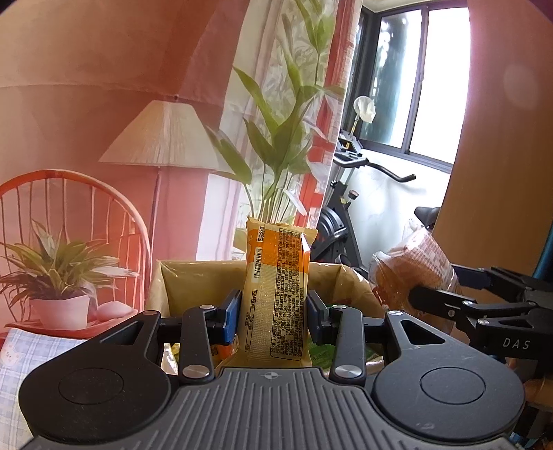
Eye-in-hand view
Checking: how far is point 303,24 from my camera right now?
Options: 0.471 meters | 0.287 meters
0.471 meters
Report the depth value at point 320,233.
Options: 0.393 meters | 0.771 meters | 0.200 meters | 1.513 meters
1.513 meters
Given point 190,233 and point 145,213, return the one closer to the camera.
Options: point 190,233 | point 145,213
point 145,213
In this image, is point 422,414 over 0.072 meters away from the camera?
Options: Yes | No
No
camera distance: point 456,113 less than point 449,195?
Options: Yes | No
No
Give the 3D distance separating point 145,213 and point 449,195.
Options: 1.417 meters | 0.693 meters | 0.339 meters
0.693 meters
